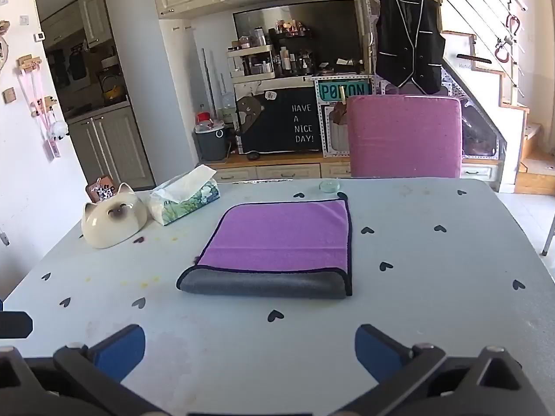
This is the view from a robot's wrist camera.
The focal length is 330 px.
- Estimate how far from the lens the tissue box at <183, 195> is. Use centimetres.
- Approximately 79.0 cm.
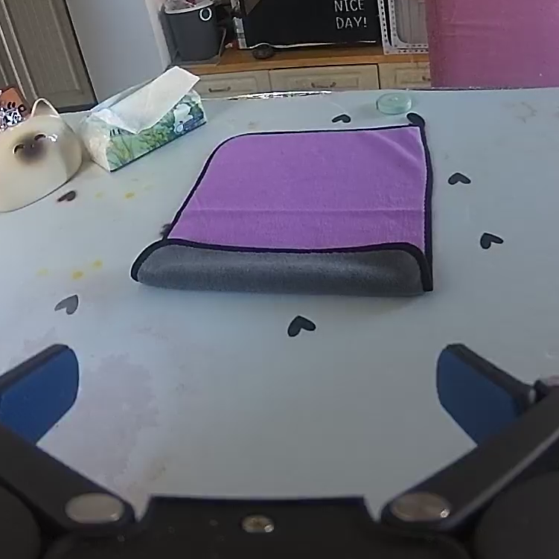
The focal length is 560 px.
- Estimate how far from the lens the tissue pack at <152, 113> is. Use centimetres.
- Approximately 78.7 cm.
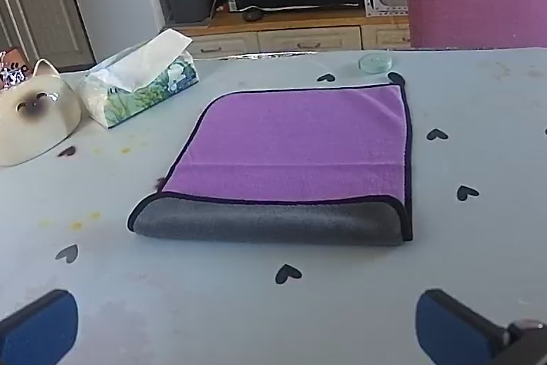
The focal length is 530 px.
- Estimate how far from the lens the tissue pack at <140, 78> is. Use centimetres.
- Approximately 78.6 cm.
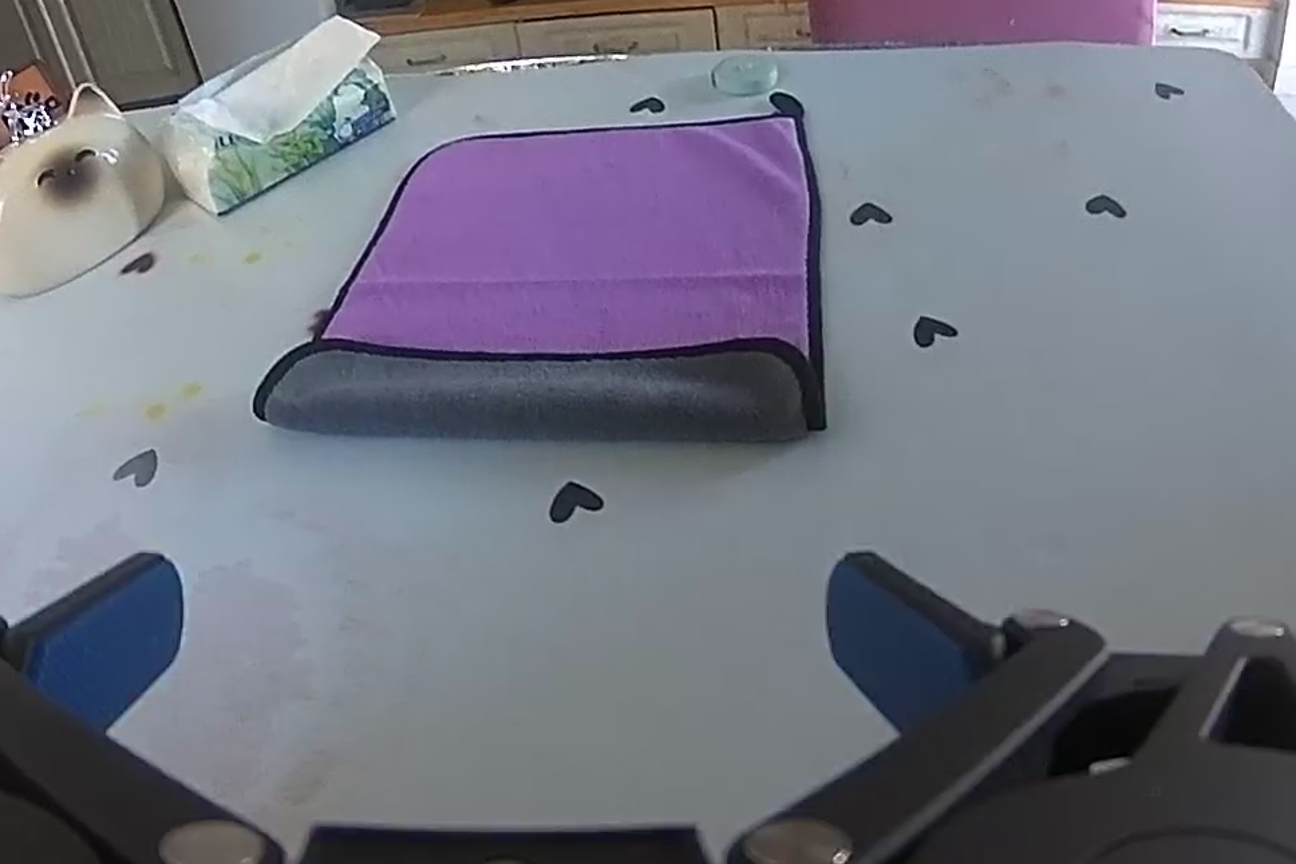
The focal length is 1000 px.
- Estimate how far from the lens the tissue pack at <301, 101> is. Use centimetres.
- Approximately 75.1 cm.
